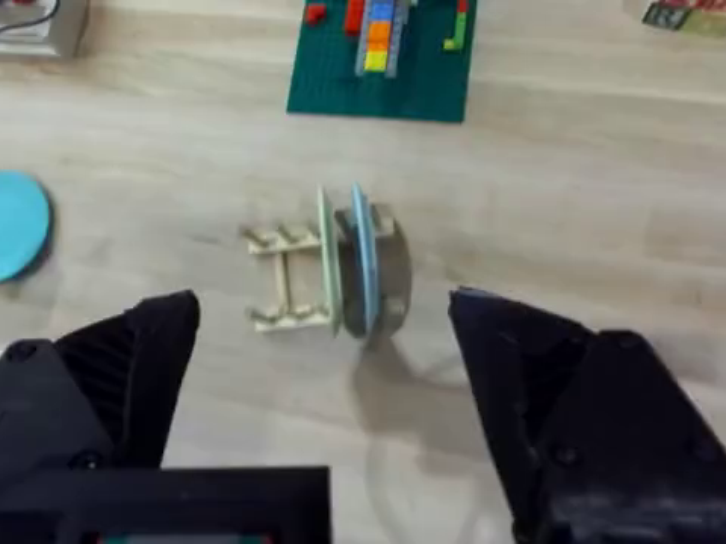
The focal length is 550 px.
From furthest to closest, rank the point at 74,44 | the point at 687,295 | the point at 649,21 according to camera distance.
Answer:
1. the point at 74,44
2. the point at 649,21
3. the point at 687,295

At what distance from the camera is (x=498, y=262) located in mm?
463

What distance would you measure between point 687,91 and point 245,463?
475 mm

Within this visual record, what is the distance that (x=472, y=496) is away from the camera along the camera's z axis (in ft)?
1.428

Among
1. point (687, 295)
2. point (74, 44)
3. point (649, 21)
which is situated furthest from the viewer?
point (74, 44)

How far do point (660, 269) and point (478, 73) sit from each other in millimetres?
221

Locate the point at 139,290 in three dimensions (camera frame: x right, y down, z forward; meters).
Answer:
(-0.206, 0.018, 0.496)

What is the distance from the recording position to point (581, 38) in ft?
1.606

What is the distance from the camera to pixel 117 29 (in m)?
0.550

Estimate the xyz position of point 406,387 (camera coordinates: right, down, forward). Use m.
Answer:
(0.034, 0.094, 0.455)

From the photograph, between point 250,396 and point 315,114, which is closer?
point 250,396

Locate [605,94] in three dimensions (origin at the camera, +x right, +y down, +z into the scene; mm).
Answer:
(202, -149, 478)

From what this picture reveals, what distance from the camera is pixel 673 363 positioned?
435mm

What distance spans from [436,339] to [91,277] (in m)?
0.322

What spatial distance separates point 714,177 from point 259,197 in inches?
14.66

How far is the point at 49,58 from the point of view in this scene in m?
0.554

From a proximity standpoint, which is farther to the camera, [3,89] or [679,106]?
[3,89]

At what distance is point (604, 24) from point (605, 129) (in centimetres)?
9.6

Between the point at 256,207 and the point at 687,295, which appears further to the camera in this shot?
the point at 256,207

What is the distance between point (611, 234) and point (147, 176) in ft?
1.355

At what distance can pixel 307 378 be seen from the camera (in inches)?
18.30

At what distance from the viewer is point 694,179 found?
457 millimetres

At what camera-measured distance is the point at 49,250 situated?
0.514 m
